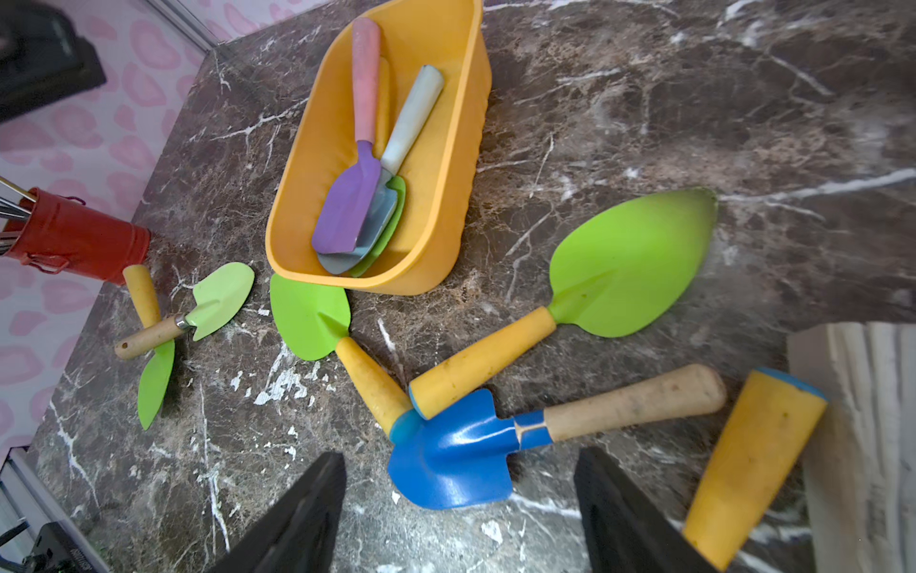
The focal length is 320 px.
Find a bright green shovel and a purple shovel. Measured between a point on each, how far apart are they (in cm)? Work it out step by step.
Bright green shovel: pixel (625, 263), depth ≈ 20.4 cm
Purple shovel: pixel (345, 209), depth ≈ 28.8 cm
Offset in the image plane ≈ 21.3 cm
Depth offset = 28.8 - 20.4 = 8.4 cm
Distance = √(offset in the image plane² + depth offset²) = √(21.3² + 8.4²) = 22.9 cm
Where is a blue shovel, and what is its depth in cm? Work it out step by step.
Pixel: (446, 466)
Edges: (390, 476), (717, 374)
Span in the image = √((717 - 390)² + (476 - 374)²) = 343 px
Physical span ≈ 20.9 cm
Distance from the camera = focal length × physical span / span in the image = 320 × 20.9 / 343 = 19.5 cm
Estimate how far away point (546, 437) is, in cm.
18.5
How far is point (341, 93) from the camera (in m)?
0.312
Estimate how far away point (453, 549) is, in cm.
20.5
